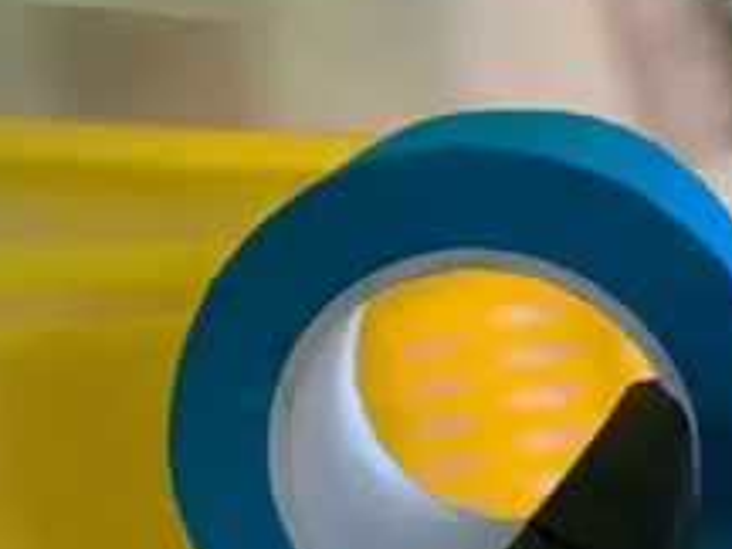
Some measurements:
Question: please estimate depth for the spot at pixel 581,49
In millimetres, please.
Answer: around 267 mm

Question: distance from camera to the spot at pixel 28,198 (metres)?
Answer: around 0.160 m

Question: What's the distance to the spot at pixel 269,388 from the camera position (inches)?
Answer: around 4.4 in

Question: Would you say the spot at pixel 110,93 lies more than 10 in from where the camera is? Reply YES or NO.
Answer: NO

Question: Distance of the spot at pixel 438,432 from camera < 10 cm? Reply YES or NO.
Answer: NO

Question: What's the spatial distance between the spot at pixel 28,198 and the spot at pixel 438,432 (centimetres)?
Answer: around 7.2 cm

